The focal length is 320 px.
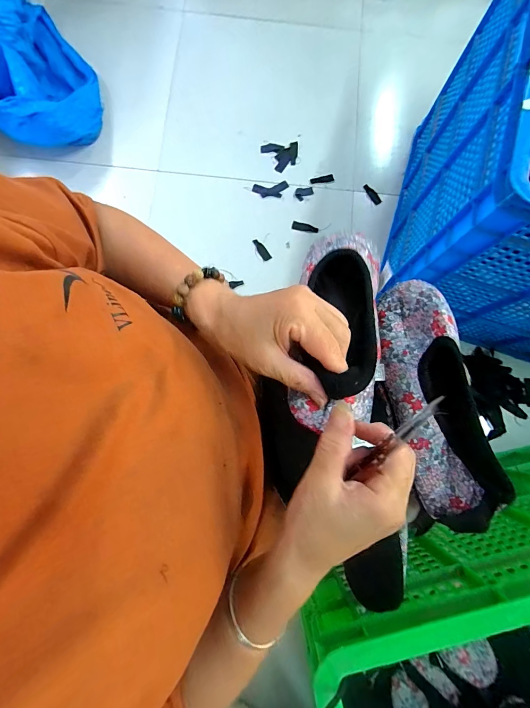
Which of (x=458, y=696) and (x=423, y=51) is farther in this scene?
(x=423, y=51)

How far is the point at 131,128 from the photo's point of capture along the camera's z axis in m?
1.158

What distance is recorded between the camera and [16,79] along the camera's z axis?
0.854 meters

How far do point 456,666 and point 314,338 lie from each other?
763 mm

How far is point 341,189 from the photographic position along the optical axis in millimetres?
967

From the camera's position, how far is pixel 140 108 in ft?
3.769

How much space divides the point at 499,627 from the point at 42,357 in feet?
1.508

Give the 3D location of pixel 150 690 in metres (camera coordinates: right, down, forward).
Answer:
(-0.064, 0.186, 0.178)

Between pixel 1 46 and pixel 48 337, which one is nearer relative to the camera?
pixel 48 337

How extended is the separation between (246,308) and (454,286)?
0.617m

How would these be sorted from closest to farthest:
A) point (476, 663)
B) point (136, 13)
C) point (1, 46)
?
1. point (476, 663)
2. point (1, 46)
3. point (136, 13)

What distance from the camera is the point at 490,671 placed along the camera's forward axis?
0.590m

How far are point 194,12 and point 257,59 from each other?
0.281m

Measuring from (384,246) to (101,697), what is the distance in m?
1.043

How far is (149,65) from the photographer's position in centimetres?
113.7

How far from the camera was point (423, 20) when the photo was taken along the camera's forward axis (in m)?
1.187

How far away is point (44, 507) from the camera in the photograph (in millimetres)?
152

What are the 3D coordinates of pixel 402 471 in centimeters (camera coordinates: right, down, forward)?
(8.8, 7.6, 20.7)

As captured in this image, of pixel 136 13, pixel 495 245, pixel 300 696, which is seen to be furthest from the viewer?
pixel 136 13

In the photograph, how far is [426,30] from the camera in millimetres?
1205

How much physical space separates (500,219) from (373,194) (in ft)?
1.933

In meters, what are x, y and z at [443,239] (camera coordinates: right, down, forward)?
(0.333, -0.212, 0.599)
